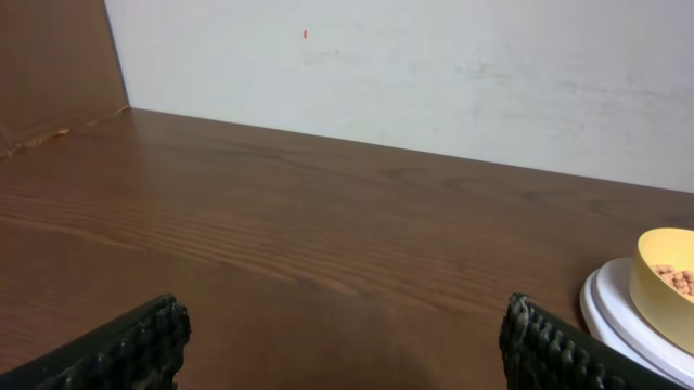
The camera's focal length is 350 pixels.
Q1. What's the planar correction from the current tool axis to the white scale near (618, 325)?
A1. Move 21.0cm right and 13.9cm down.

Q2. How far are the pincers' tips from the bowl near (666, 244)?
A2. Close to 34.0cm.

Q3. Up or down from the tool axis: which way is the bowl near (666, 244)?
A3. You'd move down.

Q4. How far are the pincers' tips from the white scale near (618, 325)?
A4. Close to 28.4cm.

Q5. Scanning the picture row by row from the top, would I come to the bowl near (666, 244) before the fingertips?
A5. Yes.

